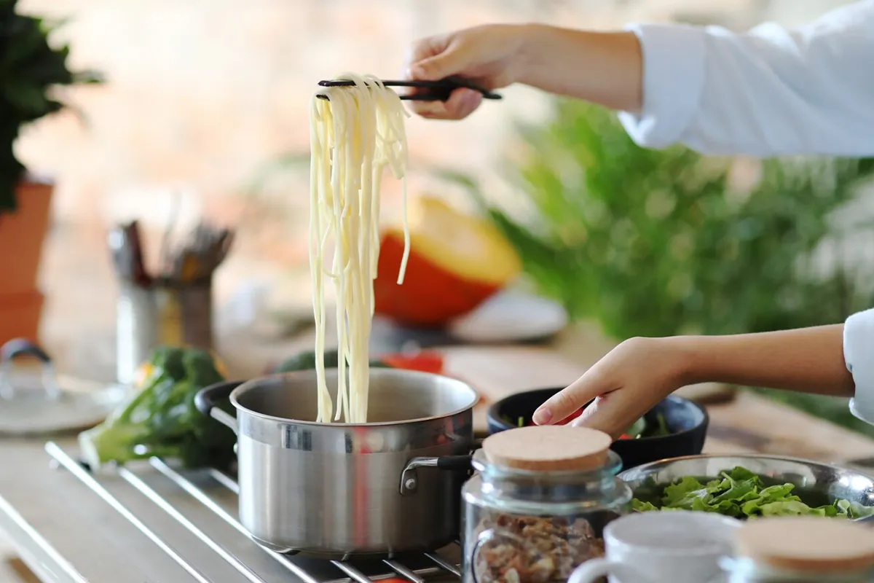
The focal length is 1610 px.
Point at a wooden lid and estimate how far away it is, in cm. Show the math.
Pixel: (548, 448)
Opposite edges: (482, 448), (609, 447)
Apparent size = sqrt((609 - 482)^2 + (448 - 447)^2) = 127 px
Actual size ≈ 9.0 cm
Distance = focal length * actual size / apparent size = 1610 * 9.0 / 127 = 114.1 cm
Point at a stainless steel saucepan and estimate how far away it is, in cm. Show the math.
Pixel: (349, 463)
Opposite edges: (239, 458), (469, 466)
Apparent size = sqrt((469 - 239)^2 + (466 - 458)^2) = 230 px
Actual size ≈ 18.7 cm
Distance = focal length * actual size / apparent size = 1610 * 18.7 / 230 = 130.9 cm
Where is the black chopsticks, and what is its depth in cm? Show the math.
Pixel: (421, 96)
Opposite edges: (320, 86), (500, 96)
Apparent size = sqrt((500 - 320)^2 + (96 - 86)^2) = 180 px
Actual size ≈ 17.5 cm
Distance = focal length * actual size / apparent size = 1610 * 17.5 / 180 = 156.5 cm
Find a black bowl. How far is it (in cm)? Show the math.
Pixel: (628, 450)
Opposite edges: (489, 408), (705, 436)
Apparent size = sqrt((705 - 489)^2 + (436 - 408)^2) = 218 px
Actual size ≈ 19.1 cm
Distance = focal length * actual size / apparent size = 1610 * 19.1 / 218 = 141.1 cm
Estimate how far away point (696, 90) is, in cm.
172.3
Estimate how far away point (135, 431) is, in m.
1.60
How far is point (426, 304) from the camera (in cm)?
220.4
